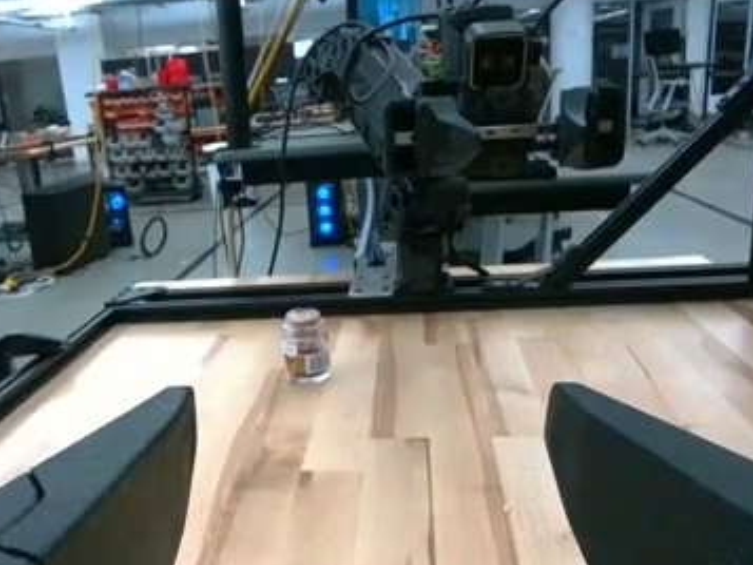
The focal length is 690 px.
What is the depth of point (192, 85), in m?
5.02
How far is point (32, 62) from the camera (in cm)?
525.2
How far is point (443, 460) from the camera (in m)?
0.47
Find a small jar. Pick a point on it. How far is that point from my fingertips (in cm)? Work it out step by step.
Where the fingertips would meet: pixel (373, 412), depth: about 11.0 cm
Small jar: pixel (306, 329), depth: about 60.4 cm
Forward = object depth - fingertip depth = 60.4 - 11.0 = 49.4 cm
Right of the fingertips: about -1.3 cm
Down from the fingertips: about 1.3 cm
Total distance = sqrt(forward^2 + right^2 + down^2) = sqrt(49.4^2 + (-1.3)^2 + 1.3^2) = 49.4 cm
